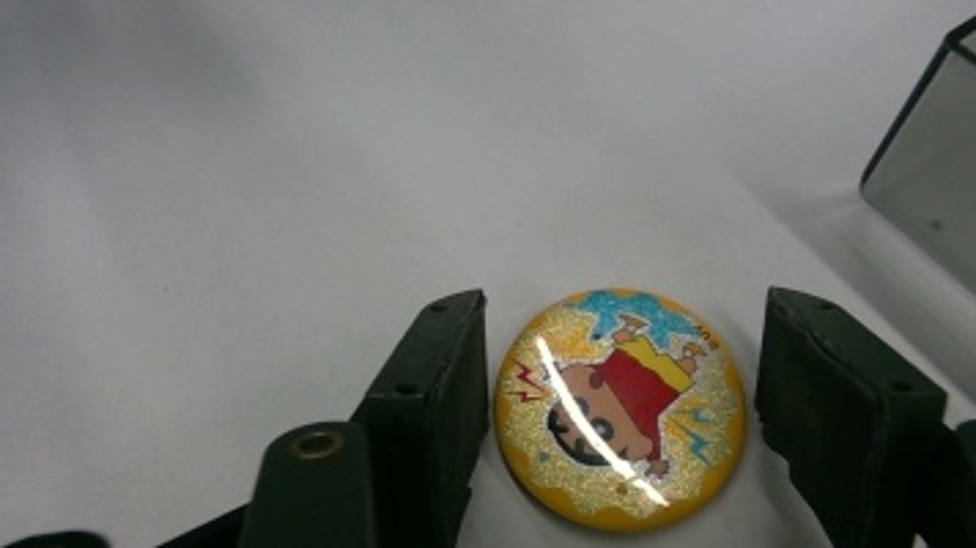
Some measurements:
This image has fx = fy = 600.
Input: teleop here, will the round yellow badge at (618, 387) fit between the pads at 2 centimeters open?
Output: no
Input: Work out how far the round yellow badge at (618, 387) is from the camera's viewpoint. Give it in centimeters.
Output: 10.3 centimeters
